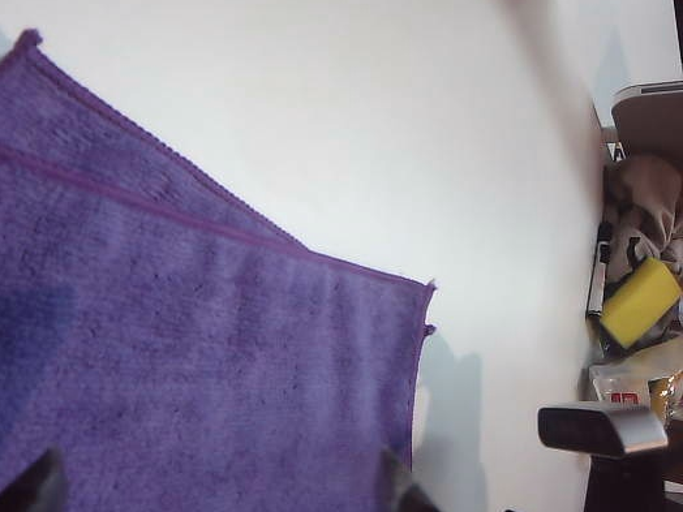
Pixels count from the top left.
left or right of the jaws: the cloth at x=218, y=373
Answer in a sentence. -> To grasp the cloth at x=218, y=373, the jaws have to slide left.
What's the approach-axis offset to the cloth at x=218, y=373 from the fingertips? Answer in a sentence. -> The axial distance from the jaws to the cloth at x=218, y=373 is 10.3 cm.
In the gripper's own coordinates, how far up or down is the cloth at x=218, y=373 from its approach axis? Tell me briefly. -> Move the gripper 7.2 cm down.
